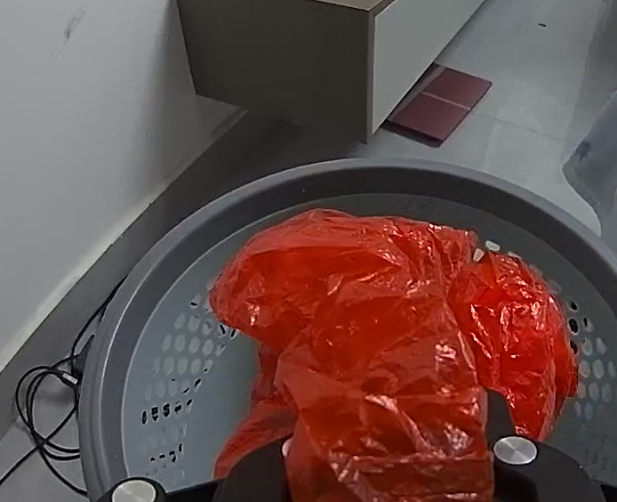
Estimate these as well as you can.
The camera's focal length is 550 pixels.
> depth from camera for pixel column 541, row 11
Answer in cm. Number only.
141.2
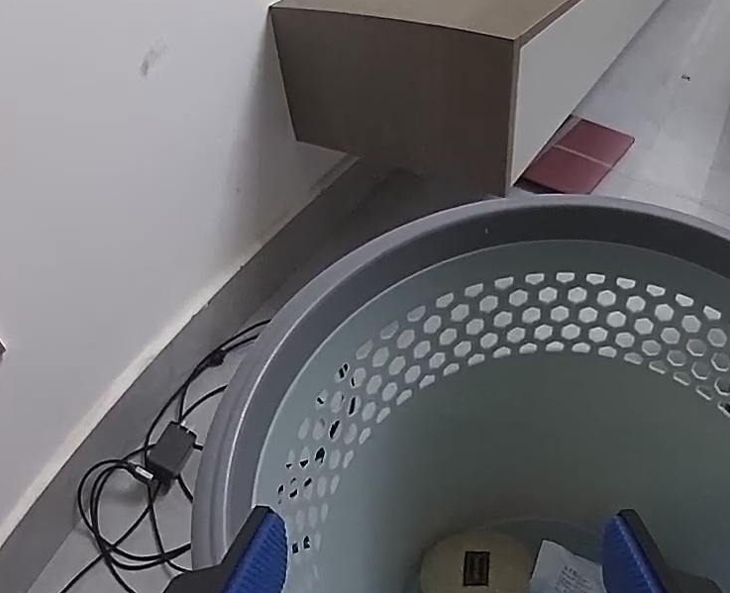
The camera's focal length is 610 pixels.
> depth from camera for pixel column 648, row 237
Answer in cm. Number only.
24.5
